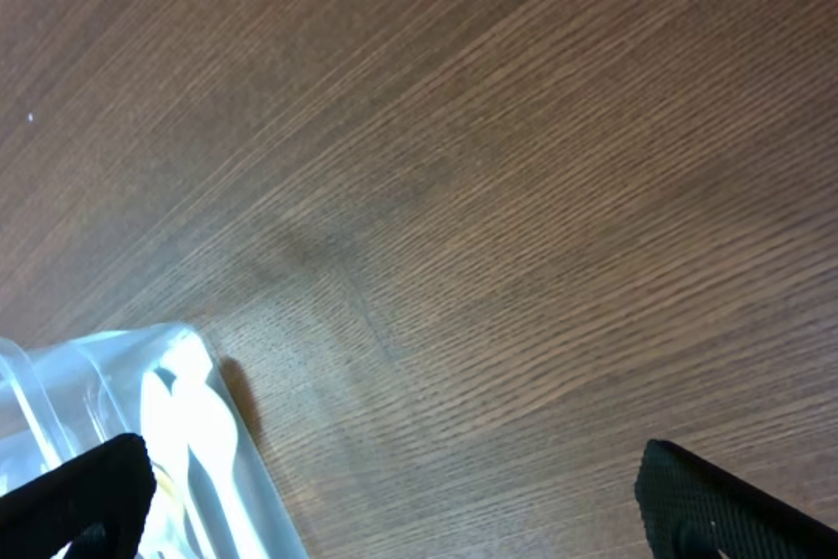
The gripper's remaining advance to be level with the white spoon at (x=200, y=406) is 14.1 cm.
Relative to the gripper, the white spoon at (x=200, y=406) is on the left.
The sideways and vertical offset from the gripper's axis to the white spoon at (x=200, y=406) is 10.3 cm left and 10.1 cm down.
